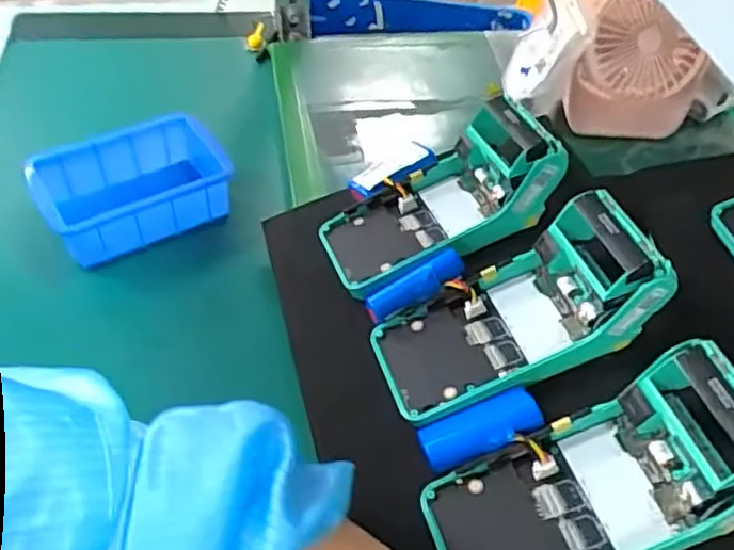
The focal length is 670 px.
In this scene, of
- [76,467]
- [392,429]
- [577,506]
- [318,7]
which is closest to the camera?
[76,467]

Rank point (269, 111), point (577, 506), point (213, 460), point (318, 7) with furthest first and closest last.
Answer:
point (318, 7), point (269, 111), point (577, 506), point (213, 460)

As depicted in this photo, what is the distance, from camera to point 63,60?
75.0 cm

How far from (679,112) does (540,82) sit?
0.137m

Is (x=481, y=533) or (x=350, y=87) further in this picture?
(x=350, y=87)

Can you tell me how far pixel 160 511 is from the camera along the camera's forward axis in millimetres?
255

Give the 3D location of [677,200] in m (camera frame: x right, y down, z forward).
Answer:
(0.256, -0.061, 0.549)

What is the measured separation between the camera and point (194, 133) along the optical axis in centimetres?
57.0

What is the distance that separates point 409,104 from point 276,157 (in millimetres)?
165

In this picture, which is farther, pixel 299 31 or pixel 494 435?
pixel 299 31

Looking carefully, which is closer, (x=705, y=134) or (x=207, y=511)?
(x=207, y=511)

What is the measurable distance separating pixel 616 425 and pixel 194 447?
227 mm

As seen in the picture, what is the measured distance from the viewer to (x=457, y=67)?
716 millimetres

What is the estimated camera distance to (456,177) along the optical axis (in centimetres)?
49.6

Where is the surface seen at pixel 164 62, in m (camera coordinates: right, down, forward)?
(-0.219, -0.231, 0.723)

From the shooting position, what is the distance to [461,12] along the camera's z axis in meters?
1.114

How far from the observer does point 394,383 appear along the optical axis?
15.96 inches

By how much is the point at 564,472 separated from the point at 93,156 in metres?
0.430

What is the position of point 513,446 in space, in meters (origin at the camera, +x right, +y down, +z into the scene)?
(0.079, 0.092, 0.359)

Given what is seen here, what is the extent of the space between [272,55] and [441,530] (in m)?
0.526

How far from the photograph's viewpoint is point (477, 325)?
418mm

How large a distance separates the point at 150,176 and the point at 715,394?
18.33 inches

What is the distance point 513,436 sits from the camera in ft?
1.180
